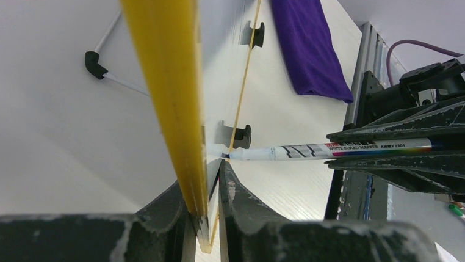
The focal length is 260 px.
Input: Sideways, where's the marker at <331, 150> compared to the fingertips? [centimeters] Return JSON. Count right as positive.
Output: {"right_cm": 7.6}
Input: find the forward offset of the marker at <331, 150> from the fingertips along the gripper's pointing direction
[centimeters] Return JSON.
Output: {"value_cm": 1.3}
